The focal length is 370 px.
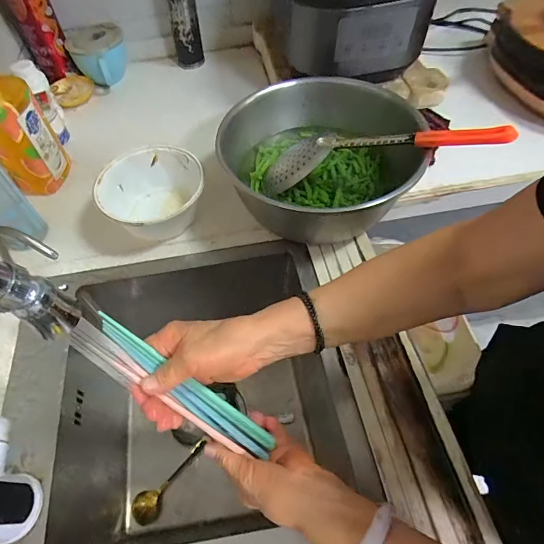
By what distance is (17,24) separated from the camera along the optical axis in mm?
707

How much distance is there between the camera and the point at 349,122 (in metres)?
0.627

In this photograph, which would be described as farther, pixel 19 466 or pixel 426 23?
pixel 426 23

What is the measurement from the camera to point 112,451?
610 mm

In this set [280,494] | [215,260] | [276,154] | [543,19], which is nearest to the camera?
[280,494]

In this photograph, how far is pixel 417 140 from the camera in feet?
1.604

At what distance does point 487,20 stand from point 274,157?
2.332 feet

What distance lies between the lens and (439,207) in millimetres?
649

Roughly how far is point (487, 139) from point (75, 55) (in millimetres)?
805

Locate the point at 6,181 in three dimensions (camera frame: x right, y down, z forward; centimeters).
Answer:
(-37.5, -12.8, 48.5)

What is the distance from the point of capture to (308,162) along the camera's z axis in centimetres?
52.5

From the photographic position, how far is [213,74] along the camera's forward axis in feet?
2.711

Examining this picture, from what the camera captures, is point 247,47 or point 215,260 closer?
point 215,260

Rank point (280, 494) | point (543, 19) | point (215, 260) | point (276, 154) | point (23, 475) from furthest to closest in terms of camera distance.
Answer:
point (543, 19) → point (276, 154) → point (215, 260) → point (23, 475) → point (280, 494)

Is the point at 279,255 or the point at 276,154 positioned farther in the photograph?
the point at 276,154

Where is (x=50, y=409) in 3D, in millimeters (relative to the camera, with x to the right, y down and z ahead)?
(-273, 168, 440)

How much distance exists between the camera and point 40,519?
1.294 ft

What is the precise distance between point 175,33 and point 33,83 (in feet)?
1.038

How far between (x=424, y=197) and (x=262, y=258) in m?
0.290

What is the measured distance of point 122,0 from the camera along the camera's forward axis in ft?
2.767

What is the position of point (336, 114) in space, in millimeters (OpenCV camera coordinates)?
(106, -266, 620)

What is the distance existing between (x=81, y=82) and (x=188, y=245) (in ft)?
1.782

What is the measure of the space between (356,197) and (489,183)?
0.232 meters
